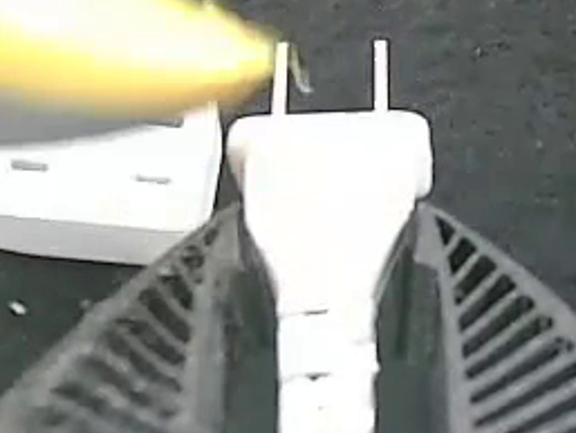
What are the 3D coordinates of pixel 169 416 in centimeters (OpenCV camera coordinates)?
(-1.0, 1.8, 9.6)

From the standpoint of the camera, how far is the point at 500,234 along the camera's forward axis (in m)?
0.209

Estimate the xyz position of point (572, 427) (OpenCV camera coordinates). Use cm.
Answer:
(2.5, 1.9, 9.1)

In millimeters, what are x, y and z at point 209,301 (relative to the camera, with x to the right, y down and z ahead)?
(-8, 9, 111)

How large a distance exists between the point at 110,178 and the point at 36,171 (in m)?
0.013

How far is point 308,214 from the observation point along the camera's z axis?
121 millimetres

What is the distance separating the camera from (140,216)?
18.8cm

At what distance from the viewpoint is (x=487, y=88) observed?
0.222m

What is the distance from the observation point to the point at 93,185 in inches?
7.45

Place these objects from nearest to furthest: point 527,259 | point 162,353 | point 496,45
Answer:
point 162,353 → point 527,259 → point 496,45

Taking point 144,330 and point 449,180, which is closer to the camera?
point 144,330

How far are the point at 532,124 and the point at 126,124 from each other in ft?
0.428

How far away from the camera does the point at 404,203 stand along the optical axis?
12.1 centimetres

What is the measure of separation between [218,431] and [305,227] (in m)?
0.029

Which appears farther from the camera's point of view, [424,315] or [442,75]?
[442,75]

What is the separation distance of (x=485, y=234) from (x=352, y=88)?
43 millimetres

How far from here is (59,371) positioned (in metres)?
0.100

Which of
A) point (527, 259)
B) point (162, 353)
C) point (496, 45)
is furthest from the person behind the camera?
point (496, 45)

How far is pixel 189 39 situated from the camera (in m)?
0.114

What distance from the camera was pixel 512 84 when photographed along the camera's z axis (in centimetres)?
22.3

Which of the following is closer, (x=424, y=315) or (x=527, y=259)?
(x=424, y=315)

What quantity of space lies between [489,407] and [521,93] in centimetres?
13.9
